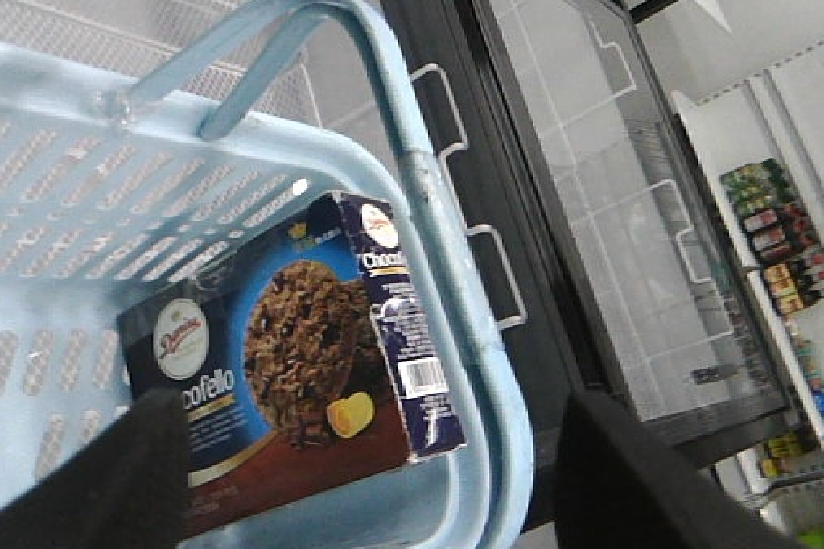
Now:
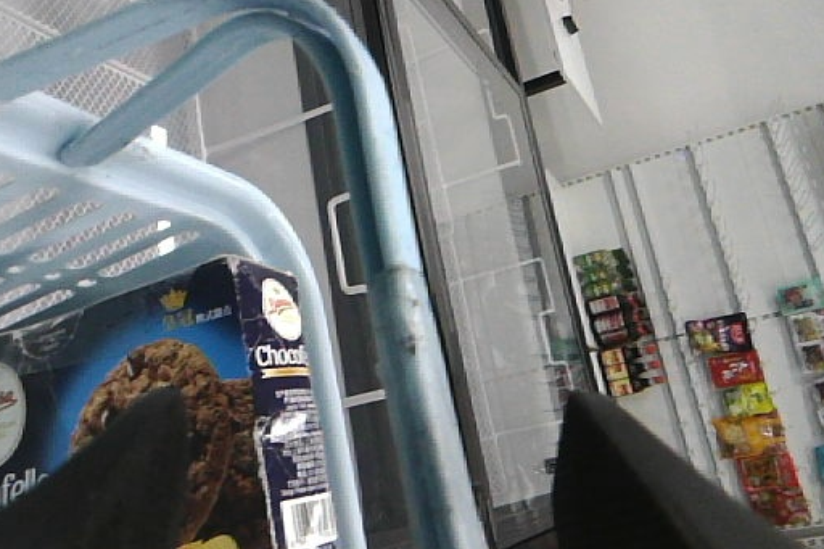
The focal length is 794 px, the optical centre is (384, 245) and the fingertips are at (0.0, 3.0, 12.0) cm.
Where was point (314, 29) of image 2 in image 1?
[347, 6]
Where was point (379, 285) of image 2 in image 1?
[402, 164]
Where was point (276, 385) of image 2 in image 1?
[382, 281]
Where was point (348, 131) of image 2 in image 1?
[372, 74]
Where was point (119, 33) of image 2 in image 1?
[223, 37]
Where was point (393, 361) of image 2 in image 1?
[421, 206]
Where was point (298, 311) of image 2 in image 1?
[393, 227]
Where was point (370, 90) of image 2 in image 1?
[383, 41]
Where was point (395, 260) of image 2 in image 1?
[410, 147]
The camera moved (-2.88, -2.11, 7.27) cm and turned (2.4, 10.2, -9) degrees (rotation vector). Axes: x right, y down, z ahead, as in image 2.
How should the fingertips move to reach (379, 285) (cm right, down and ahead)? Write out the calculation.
Match in image 1: (402, 164)
Lens distortion: small
With the camera's turn undone = (402, 164) rotated by (-2.4, -10.2, 9) degrees = (270, 189)
Shift in x = 270 − 379 = -109 px
Pixels from centre = 270 − 384 = -114 px
Depth = (focal length × move right − pixels from centre × move ahead) / shift = (794 × (-2.88) − (-114) × 7.27) / (-109) = (-2286.72 − (-828.78)) / (-109) = -1457.94 / (-109) = 13.4 cm
Right of the camera = (x − centre x) × depth / focal length = (379 − 384) × 13.4 / 794 = -0.1 cm
Down from the camera = (y − centre y) × depth / focal length = (285 − 245) × 13.4 / 794 = 0.7 cm
Offset = (right, down, depth) − fingertips = (-0.1, 0.7, 13.4) − (0.0, 3.0, 12.0) = (-0.1, -2.3, 1.4) cm
Between the fingers? no
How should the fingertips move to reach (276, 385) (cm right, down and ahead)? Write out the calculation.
Match in image 1: (382, 281)
Lens distortion: small
With the camera's turn undone = (382, 281) rotated by (-2.4, -10.2, 9) degrees = (231, 303)
Shift in y = 303 − 385 = -82 px
Pixels from centre = 303 − 245 = 58 px
Depth = (focal length × move down − pixels from centre × move ahead) / shift = (794 × (-2.11) − 58 × 7.27) / (-82) = (-1675.34 − 421.66) / (-82) = -2097 / (-82) = 25.6 cm
Right of the camera = (x − centre x) × depth / focal length = (276 − 384) × 25.6 / 794 = -3.5 cm
Down from the camera = (y − centre y) × depth / focal length = (385 − 245) × 25.6 / 794 = 4.5 cm
Offset = (right, down, depth) − fingertips = (-3.5, 4.5, 25.6) − (0.0, 3.0, 12.0) = (-3.5, 1.5, 13.6) cm
Between the fingers? no
